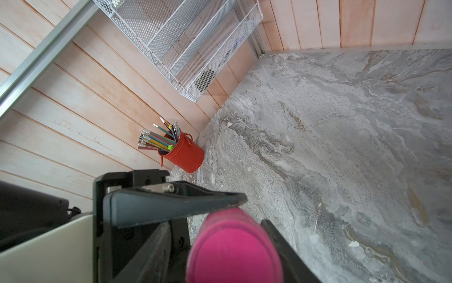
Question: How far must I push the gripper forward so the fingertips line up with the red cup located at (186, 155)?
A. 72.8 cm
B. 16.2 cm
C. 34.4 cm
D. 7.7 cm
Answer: C

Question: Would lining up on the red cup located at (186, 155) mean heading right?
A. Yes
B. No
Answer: B

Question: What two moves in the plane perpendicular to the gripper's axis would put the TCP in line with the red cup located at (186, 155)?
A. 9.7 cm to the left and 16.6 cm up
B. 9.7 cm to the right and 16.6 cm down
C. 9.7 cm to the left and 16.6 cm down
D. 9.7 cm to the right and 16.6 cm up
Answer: C

